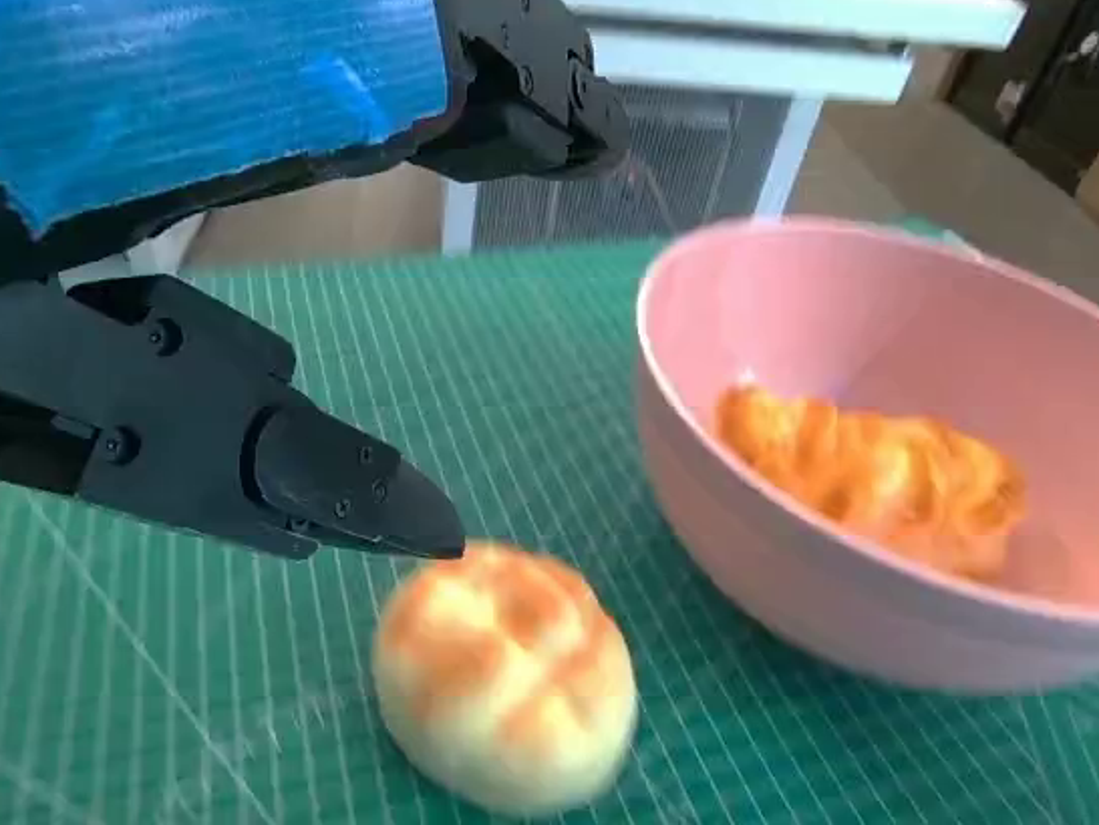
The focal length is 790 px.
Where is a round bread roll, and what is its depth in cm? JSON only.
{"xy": [506, 673], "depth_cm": 21.0}
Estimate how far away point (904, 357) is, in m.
0.331
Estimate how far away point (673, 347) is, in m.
0.296
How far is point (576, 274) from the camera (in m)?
0.467
